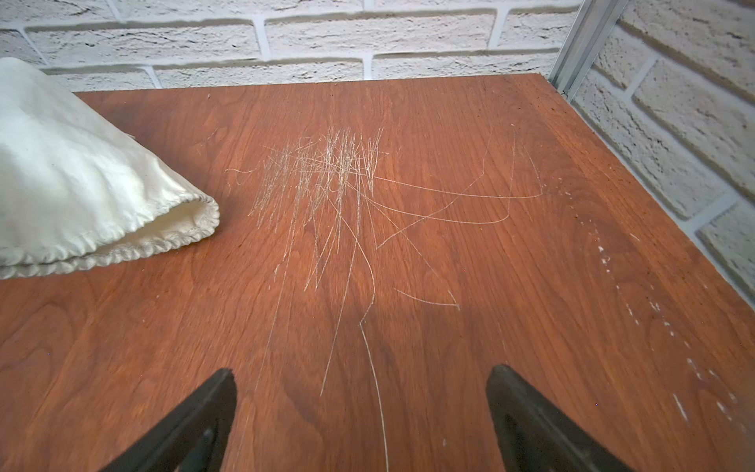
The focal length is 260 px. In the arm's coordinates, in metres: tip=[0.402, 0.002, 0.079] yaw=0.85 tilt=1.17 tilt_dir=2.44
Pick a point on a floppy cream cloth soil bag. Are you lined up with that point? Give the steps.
Floppy cream cloth soil bag: pixel (95, 205)
Where the gripper would land if it went straight down: (370, 413)
Gap right in the picture ~ -0.174 m
Gap up in the picture ~ 0.095 m
Picture right, in the arm's axes = (cos(yaw), sin(yaw)) = (cos(0.85), sin(0.85)) = (0.660, 0.751)
Picture up, in the arm's axes = (-sin(yaw), cos(yaw)) = (-0.751, 0.660)
Move = gap right * picture right + gap up * picture up = -0.174 * (0.660, 0.751) + 0.095 * (-0.751, 0.660) = (-0.186, -0.068) m
New position = tip + move = (0.402, 0.002) + (-0.186, -0.068) = (0.216, -0.066) m
Length of the move = sqrt((-0.186)**2 + (-0.068)**2) = 0.198 m
Lined up (within 0.02 m)? 0.198 >= 0.02, so no
